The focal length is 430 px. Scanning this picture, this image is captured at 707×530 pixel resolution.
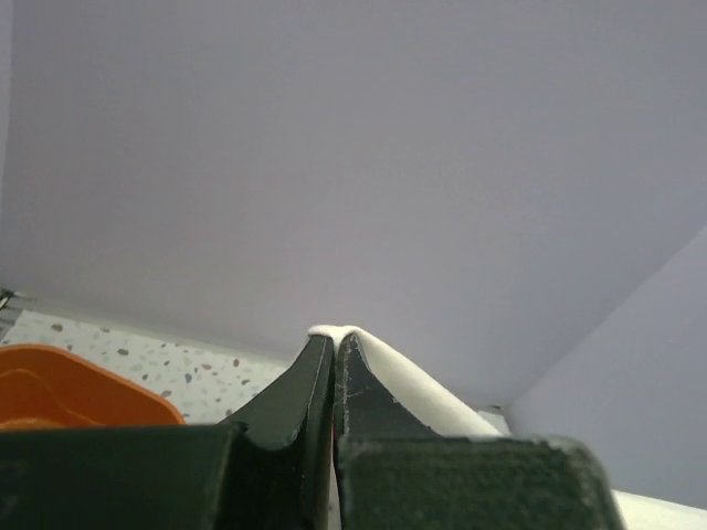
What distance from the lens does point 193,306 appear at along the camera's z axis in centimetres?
83.0

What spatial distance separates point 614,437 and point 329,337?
1011mm

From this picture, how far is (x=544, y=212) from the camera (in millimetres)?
792

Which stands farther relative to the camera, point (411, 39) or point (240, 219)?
point (240, 219)

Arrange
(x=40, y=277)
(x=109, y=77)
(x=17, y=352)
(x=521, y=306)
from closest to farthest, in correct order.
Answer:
(x=17, y=352) → (x=109, y=77) → (x=40, y=277) → (x=521, y=306)

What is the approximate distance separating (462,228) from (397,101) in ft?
0.88

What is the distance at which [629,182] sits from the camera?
77.4cm

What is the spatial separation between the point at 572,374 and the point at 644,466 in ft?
0.81

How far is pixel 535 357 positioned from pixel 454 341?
0.770 ft

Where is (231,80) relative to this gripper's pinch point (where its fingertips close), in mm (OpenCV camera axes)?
(-170, -284, 441)

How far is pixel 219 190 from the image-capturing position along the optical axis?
68.8 centimetres

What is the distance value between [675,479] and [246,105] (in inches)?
38.93

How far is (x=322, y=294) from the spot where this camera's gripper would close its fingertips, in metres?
0.70

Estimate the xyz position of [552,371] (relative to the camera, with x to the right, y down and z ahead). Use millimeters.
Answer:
(493, 264, 1098)

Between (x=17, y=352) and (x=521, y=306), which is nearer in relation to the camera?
(x=17, y=352)

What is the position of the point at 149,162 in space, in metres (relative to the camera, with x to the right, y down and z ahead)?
(-0.320, -0.160, 0.648)

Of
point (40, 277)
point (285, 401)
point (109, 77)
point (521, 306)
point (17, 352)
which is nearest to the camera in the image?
point (285, 401)

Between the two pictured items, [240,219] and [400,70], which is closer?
[400,70]

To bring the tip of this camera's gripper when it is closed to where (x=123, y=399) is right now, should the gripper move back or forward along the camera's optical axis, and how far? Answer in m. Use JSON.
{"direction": "forward", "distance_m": 0.421}

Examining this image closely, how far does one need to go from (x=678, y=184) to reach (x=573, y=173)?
0.22m

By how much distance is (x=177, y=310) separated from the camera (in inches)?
32.69

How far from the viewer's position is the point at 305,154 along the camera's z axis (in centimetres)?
66.8

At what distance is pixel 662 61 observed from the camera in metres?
0.64

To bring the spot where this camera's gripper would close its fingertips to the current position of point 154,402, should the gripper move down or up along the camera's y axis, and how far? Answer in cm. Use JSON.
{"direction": "down", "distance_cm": 15.2}

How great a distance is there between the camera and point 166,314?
833 mm

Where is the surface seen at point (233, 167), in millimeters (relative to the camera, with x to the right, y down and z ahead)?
(-197, -157, 667)

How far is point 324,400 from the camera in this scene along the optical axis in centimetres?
8.9
